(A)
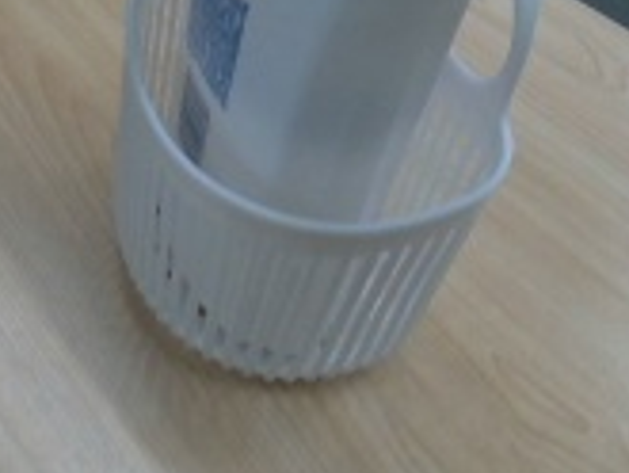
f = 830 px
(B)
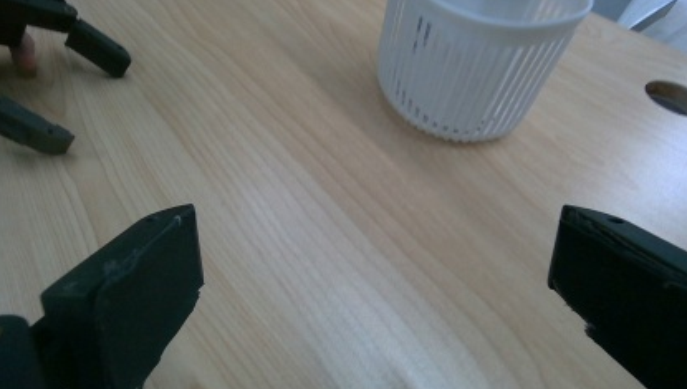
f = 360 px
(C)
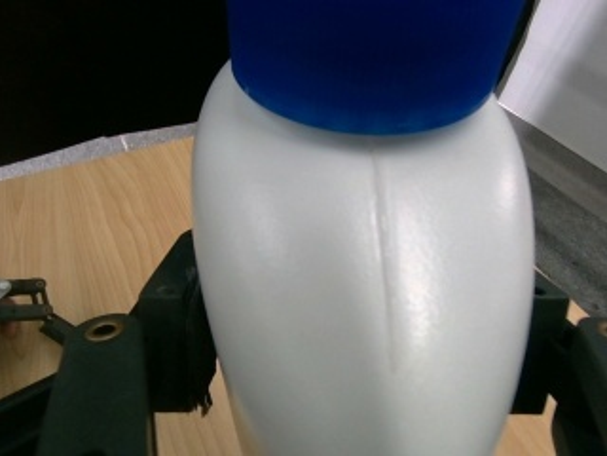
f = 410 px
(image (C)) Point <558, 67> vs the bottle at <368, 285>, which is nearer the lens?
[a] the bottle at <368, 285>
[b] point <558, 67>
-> [a] the bottle at <368, 285>
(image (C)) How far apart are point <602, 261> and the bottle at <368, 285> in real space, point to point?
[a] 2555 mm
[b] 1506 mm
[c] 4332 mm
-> [b] 1506 mm
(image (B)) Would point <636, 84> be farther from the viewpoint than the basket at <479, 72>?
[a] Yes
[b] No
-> [a] Yes
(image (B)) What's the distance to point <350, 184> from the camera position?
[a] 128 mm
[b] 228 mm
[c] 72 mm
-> [b] 228 mm
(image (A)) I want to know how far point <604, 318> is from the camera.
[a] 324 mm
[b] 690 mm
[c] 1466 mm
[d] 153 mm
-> [a] 324 mm
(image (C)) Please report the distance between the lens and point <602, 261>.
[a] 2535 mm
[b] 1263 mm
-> [b] 1263 mm
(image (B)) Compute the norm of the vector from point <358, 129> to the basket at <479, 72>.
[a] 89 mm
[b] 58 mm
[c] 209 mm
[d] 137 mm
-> [a] 89 mm
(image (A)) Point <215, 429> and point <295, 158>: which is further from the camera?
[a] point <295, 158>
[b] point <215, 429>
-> [b] point <215, 429>
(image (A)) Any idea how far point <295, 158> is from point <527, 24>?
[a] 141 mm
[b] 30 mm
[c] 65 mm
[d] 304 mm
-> [c] 65 mm
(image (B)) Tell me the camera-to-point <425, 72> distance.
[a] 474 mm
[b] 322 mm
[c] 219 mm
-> [c] 219 mm
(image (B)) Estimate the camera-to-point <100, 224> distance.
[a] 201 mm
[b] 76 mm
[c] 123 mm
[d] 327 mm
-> [a] 201 mm
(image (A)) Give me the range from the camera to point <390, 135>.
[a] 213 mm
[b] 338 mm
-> [a] 213 mm
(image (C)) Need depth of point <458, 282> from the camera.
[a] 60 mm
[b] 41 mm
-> [a] 60 mm
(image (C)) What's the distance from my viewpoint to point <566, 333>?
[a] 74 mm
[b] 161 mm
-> [a] 74 mm
